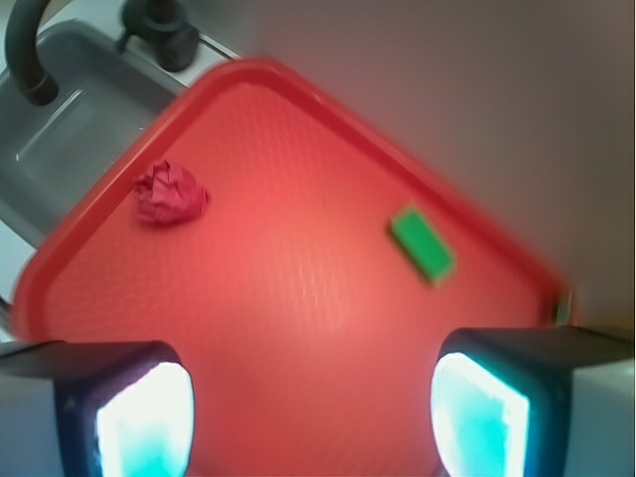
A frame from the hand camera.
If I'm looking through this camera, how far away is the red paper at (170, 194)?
Estimated at 8.7 inches.
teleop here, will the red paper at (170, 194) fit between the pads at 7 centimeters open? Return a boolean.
True
